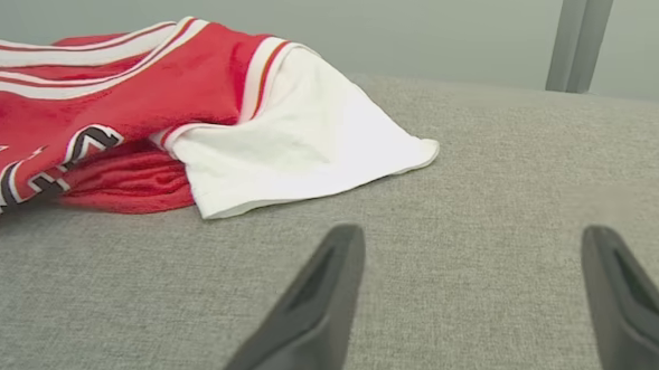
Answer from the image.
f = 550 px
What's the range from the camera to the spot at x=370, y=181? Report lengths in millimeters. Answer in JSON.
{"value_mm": 296}

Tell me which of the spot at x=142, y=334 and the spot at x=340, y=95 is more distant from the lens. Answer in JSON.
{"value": "spot at x=340, y=95"}

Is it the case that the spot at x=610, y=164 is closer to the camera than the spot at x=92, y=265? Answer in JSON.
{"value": false}

